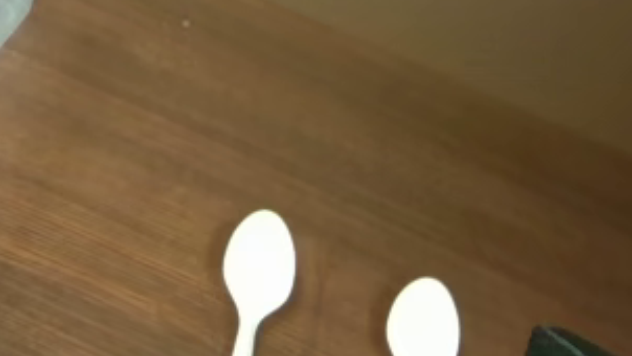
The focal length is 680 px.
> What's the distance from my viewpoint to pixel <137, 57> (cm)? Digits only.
45.1
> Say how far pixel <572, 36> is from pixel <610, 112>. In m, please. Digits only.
0.088
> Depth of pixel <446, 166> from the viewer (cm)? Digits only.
52.9
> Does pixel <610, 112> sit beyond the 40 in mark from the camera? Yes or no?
no
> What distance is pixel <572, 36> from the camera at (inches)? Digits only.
24.8
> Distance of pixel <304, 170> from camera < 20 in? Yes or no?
yes
